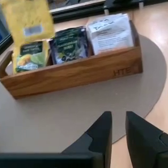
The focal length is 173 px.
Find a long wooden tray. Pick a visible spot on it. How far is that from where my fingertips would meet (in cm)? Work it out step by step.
Where the fingertips would meet: at (119, 120), depth ≈ 11.0 cm
Long wooden tray: at (75, 72), depth ≈ 28.9 cm
Ahead = object depth - fingertip depth = 28.9 - 11.0 = 17.9 cm
Right of the fingertips ≈ -5.7 cm
Down from the fingertips ≈ -4.8 cm
Straight-line distance = √(ahead² + right² + down²) = √(17.9² + (-5.7)² + (-4.8)²) = 19.4 cm
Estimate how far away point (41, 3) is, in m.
0.284
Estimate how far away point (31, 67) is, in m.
0.297
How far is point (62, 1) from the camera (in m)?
3.678
